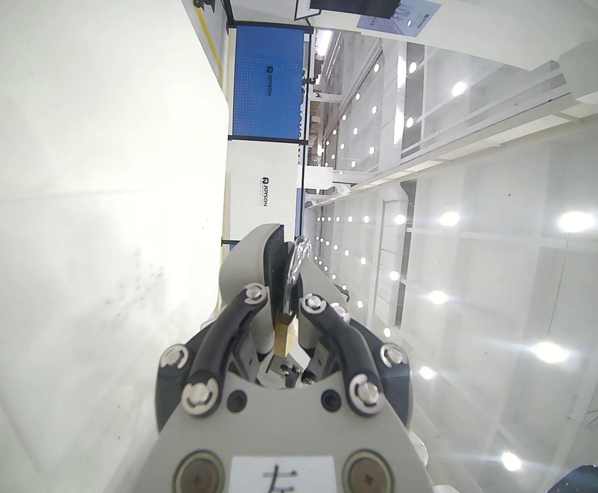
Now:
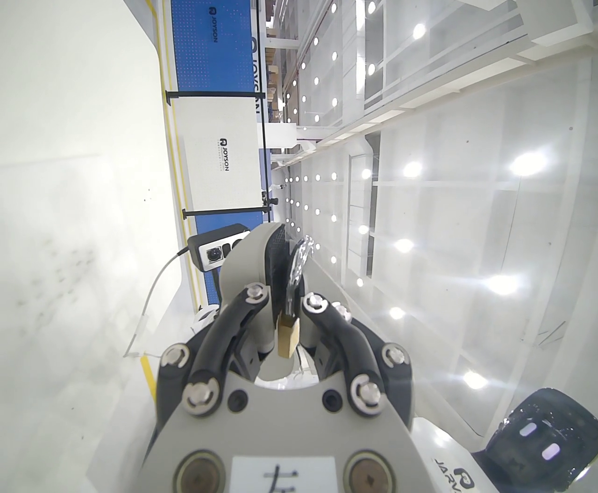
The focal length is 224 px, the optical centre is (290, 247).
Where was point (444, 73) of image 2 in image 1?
[484, 129]
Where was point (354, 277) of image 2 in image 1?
[381, 325]
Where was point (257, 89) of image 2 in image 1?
[300, 137]
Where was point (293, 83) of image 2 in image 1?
[333, 132]
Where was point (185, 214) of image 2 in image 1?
[222, 242]
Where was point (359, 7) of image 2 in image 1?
[401, 67]
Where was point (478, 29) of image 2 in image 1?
[519, 88]
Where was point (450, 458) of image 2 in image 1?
out of view
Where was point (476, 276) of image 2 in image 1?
[519, 339]
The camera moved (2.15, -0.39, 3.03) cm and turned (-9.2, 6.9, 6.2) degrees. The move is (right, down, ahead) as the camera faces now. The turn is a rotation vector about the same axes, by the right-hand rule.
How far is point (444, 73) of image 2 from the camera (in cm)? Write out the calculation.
In image 1: (484, 129)
Lens distortion: too large to triangulate
Estimated depth ≈ 333.4 cm
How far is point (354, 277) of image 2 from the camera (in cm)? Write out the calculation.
In image 1: (381, 325)
Lens distortion: small
Corrected for the turn = (381, 325) rotated by (9.2, -6.9, -6.2) degrees = (354, 276)
Shift in y = 276 − 277 = -1 px, too small to triangulate
Estimated depth ≈ 684.5 cm
